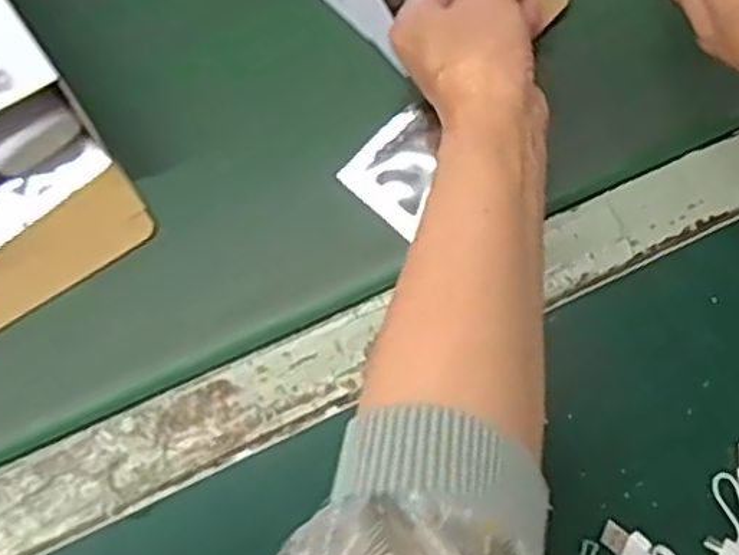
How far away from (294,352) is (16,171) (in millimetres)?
160

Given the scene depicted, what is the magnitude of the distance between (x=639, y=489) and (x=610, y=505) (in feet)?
0.051

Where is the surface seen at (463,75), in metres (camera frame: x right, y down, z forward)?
(0.040, -0.085, 0.343)

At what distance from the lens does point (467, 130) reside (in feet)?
1.081

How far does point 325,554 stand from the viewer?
252 millimetres

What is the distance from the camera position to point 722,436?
0.379m

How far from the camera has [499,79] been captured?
0.336 m

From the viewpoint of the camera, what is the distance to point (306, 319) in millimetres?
435

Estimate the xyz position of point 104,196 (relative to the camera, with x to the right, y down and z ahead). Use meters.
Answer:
(-0.127, -0.043, 0.458)

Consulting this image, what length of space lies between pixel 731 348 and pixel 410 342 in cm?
19.3

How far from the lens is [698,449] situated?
381mm

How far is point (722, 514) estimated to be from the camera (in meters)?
0.367

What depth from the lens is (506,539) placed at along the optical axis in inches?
10.10

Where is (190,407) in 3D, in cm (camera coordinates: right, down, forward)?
(-7.7, 5.8, 42.2)

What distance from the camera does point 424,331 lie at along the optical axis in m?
0.291
